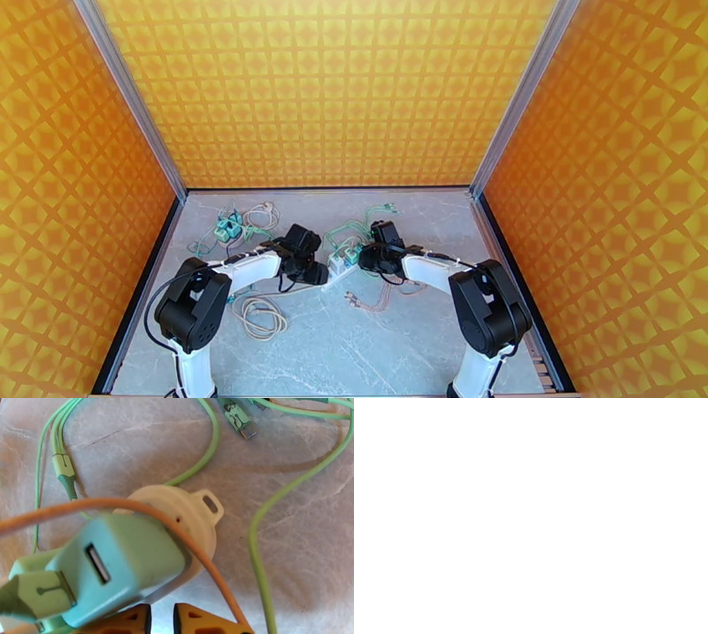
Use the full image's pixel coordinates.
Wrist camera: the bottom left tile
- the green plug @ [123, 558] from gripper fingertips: 42 mm
